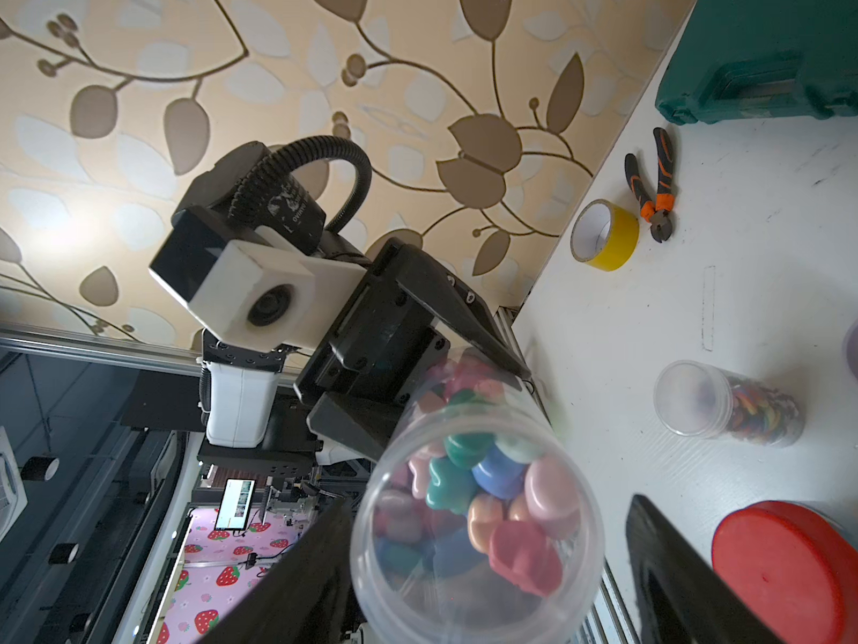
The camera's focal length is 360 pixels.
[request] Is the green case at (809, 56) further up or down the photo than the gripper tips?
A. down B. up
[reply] B. up
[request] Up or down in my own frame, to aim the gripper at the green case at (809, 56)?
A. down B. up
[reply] B. up
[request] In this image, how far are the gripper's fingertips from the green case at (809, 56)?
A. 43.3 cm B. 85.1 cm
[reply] A. 43.3 cm
